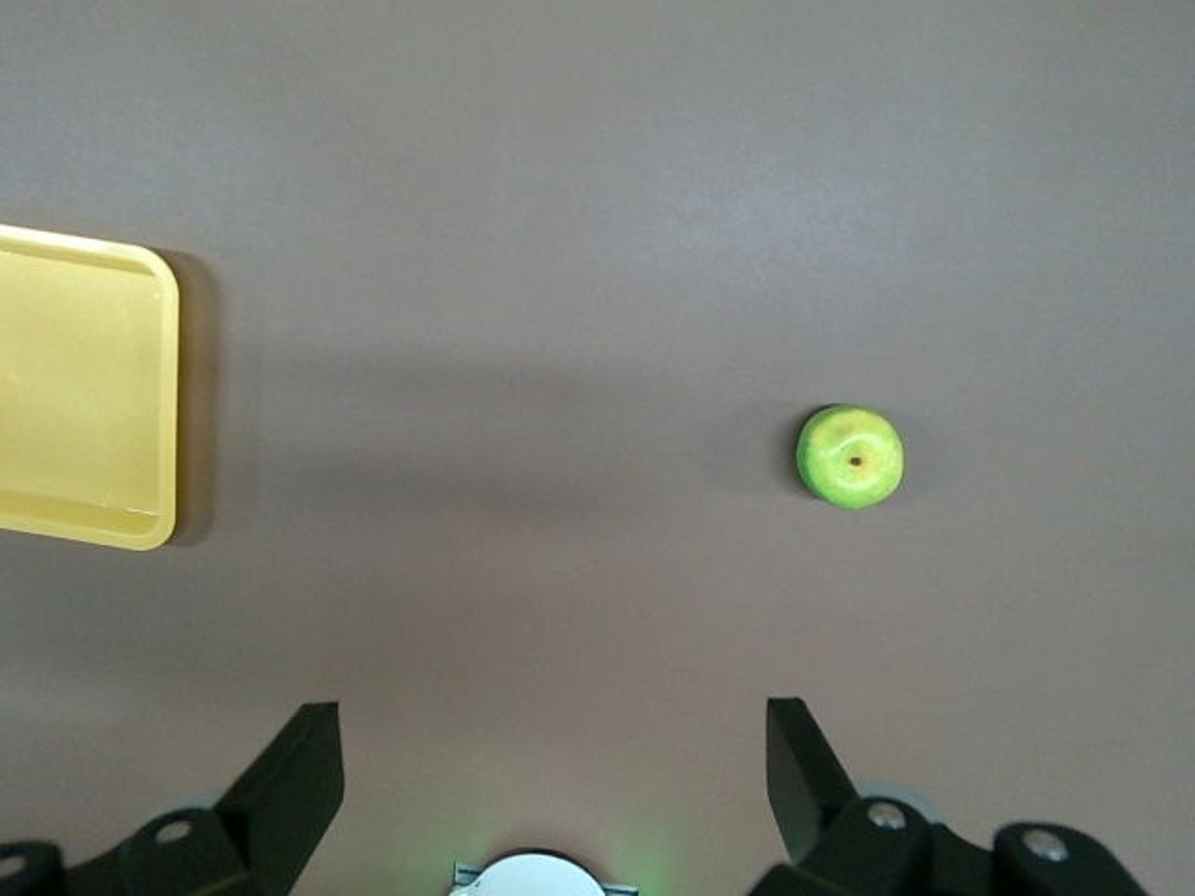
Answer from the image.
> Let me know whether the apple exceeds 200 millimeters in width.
no
